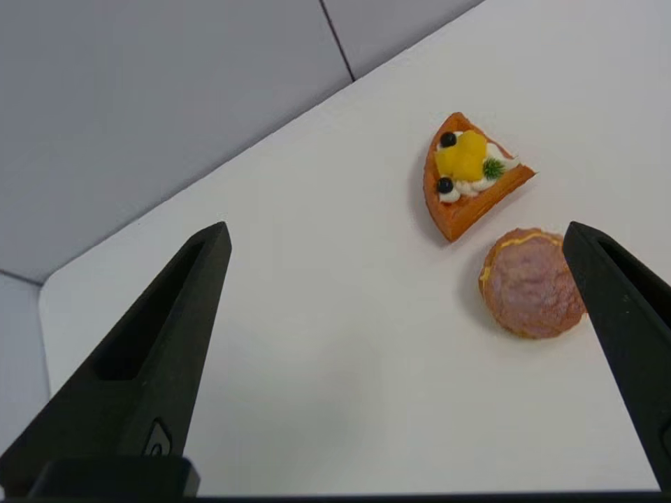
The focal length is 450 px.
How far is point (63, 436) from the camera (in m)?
0.06
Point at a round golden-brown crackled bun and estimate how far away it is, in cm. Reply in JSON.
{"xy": [530, 283], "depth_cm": 28.3}
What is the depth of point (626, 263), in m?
0.10
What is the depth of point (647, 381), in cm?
8.7
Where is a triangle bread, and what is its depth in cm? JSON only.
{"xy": [466, 178], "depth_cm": 33.4}
